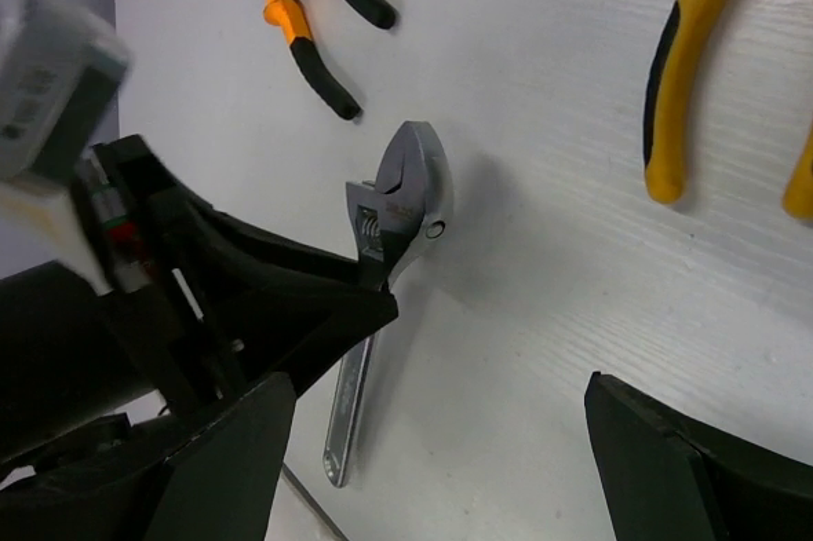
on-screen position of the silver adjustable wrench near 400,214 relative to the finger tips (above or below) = above
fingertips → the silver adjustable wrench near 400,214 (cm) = 9.5
